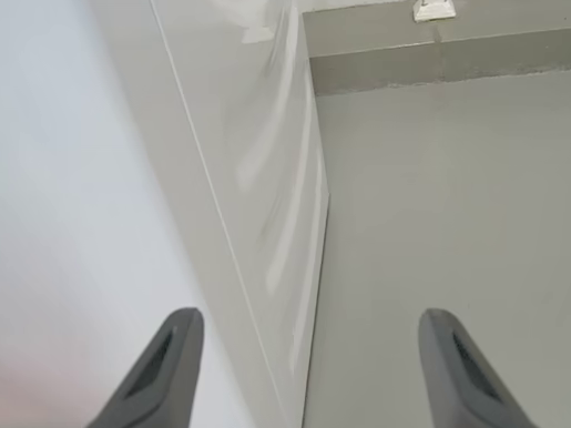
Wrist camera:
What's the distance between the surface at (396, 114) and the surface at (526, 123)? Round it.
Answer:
21cm.
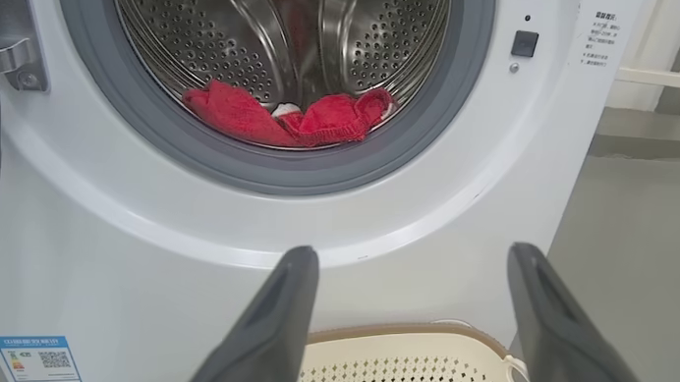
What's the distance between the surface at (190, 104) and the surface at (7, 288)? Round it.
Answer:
25cm.
